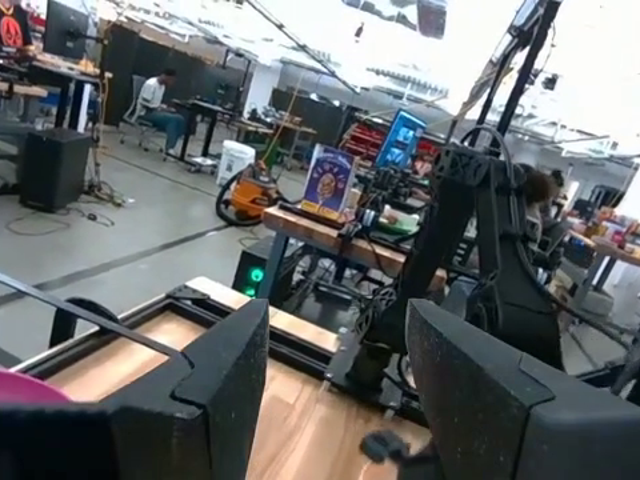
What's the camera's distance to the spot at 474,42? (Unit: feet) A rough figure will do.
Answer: approx. 16 ft
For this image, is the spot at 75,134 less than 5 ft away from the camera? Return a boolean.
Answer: false
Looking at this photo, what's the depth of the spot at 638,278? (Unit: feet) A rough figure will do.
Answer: approx. 14 ft
